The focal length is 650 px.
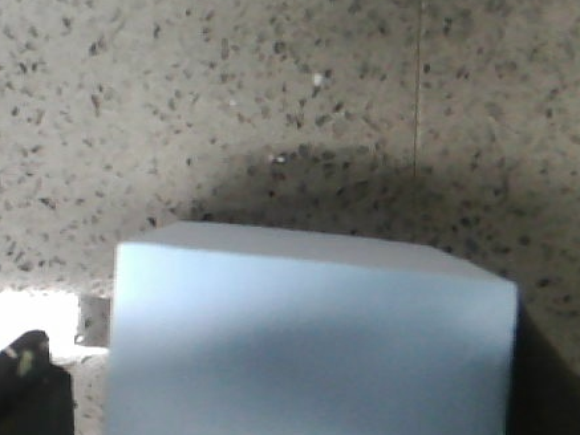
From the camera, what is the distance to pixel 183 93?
0.152m

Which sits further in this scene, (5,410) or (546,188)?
(546,188)

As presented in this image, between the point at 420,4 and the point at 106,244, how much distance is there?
0.092 metres

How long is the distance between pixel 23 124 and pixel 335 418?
102 millimetres

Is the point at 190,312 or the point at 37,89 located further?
the point at 37,89

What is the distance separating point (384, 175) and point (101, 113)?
0.068m

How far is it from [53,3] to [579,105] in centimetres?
12.4

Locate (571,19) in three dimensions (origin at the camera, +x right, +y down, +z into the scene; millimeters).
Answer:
(64, -45, 153)

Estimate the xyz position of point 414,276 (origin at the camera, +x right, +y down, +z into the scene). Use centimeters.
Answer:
(1.8, 0.9, 9.7)

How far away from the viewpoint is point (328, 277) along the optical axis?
0.097m

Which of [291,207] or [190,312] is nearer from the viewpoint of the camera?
[190,312]

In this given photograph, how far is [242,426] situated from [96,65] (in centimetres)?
9.4

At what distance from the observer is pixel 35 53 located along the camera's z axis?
150 millimetres

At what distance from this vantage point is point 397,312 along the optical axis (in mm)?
97

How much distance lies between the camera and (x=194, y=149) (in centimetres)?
15.2

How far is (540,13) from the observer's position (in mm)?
153

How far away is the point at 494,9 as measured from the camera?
0.152 meters

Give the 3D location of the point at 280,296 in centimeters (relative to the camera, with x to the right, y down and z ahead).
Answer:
(-0.1, 1.2, 9.6)

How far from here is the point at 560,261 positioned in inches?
6.16

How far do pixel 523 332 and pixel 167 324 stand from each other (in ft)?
0.184

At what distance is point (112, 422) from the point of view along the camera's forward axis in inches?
3.81
